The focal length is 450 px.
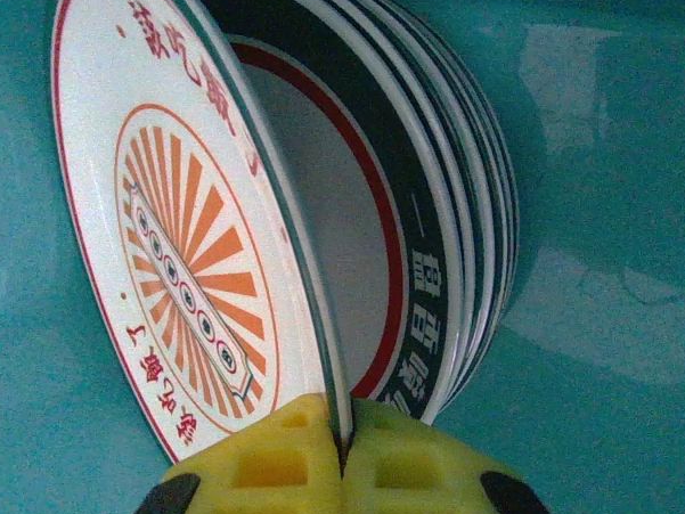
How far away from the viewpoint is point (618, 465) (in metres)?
0.162

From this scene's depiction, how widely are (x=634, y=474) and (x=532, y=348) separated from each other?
5.4cm

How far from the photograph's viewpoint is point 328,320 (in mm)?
75

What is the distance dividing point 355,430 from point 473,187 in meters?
0.068

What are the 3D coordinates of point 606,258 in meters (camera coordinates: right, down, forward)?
(0.087, 0.000, 0.148)

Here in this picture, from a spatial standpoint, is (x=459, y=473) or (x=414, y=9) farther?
(x=414, y=9)

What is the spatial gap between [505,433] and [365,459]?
0.451 feet

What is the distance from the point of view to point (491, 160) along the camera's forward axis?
12.5cm

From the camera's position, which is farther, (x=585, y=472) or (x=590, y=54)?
(x=585, y=472)

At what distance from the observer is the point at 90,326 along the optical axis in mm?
219

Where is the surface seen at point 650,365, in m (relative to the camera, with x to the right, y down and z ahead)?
(0.102, 0.036, 0.150)

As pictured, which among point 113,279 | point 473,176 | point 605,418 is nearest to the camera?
point 473,176

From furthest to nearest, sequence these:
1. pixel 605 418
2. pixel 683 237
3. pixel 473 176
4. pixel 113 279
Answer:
pixel 113 279, pixel 605 418, pixel 683 237, pixel 473 176

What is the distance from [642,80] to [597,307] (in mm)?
72

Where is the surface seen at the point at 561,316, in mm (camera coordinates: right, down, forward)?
(78, 21, 161)

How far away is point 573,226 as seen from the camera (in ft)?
0.494

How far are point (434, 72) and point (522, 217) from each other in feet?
0.223

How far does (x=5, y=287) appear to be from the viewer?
199 millimetres

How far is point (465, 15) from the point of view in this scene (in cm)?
14.8

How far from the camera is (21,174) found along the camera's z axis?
20.0 cm

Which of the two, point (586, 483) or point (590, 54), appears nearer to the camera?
point (590, 54)

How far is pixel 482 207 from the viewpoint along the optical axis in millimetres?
117

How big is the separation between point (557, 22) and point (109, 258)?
7.72 inches
